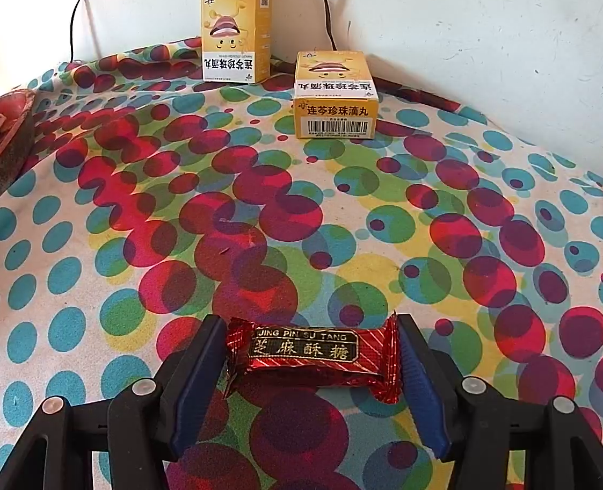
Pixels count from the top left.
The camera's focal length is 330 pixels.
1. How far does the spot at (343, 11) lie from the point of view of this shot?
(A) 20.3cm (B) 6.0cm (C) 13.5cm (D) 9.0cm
A
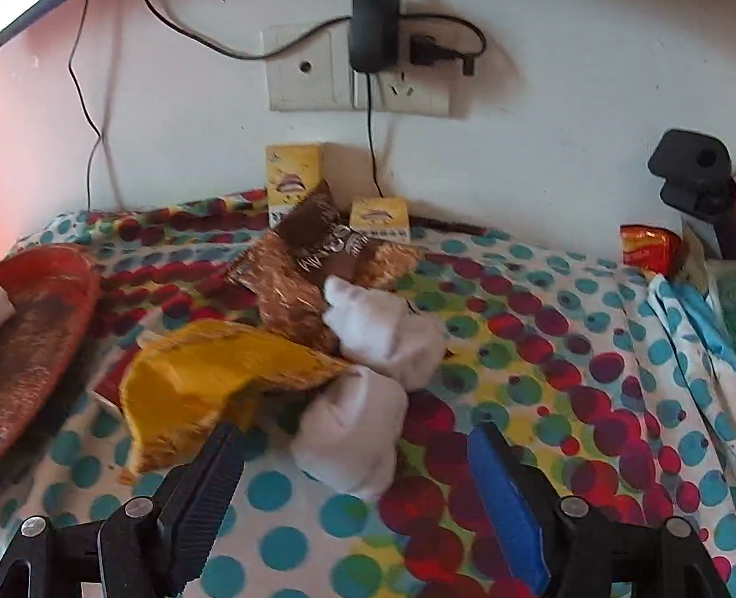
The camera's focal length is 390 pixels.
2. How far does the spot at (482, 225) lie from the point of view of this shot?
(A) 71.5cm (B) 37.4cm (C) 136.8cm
B
